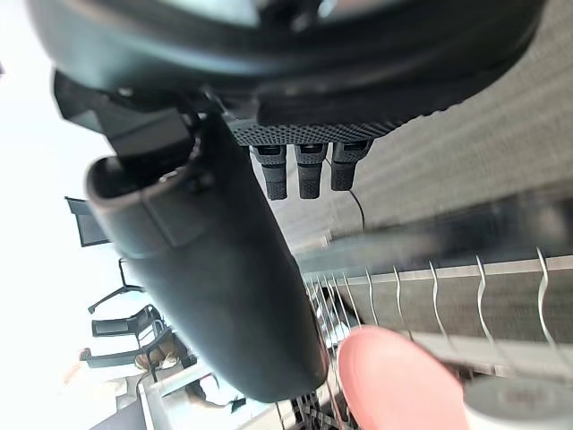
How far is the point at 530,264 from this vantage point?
0.732 ft

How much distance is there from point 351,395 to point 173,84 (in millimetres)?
440

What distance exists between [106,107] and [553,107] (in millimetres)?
268

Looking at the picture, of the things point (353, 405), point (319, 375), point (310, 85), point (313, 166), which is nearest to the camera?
point (310, 85)

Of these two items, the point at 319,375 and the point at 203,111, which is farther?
the point at 319,375

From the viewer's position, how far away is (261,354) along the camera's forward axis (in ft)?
0.23

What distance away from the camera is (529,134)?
0.20 metres

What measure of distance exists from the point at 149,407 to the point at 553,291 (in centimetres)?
103.8

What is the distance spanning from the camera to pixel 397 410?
32.8 centimetres

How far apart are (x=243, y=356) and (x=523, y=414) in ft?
0.63

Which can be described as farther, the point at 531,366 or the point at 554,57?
the point at 531,366

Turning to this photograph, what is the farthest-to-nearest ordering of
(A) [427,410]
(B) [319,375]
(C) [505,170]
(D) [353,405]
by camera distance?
(D) [353,405] > (A) [427,410] > (C) [505,170] > (B) [319,375]

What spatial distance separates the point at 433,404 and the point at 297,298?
28.1cm

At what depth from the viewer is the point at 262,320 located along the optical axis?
0.07 meters

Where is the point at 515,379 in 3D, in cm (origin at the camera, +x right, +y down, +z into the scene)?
(16.8, 12.0, 19.8)

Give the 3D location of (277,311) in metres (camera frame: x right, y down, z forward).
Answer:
(-0.003, 0.024, 0.069)

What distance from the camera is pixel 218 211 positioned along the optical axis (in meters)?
0.05

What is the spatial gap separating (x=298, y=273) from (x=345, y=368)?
0.35 metres

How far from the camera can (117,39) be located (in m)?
0.04

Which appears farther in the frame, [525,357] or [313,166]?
[525,357]

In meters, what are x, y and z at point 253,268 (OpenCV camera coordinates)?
(-0.008, 0.011, 0.062)

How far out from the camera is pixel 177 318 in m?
0.06

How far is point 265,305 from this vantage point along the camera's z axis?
6.6 cm
